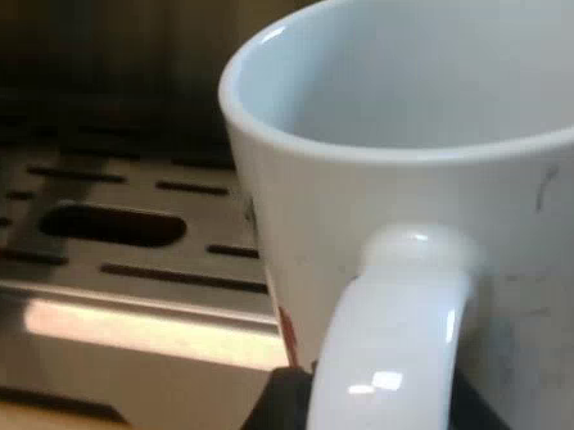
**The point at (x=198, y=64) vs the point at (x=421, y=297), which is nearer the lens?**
the point at (x=421, y=297)

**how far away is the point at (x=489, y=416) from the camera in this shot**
3.4 inches

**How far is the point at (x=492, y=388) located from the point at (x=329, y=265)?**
1.3 inches

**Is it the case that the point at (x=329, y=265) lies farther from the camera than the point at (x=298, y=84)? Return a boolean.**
false

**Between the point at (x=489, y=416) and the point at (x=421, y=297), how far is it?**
0.6 inches

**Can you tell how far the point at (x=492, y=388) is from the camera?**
4.8 inches

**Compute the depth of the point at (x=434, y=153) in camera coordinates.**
4.0 inches

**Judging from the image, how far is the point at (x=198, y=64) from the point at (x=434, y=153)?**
9.4 inches

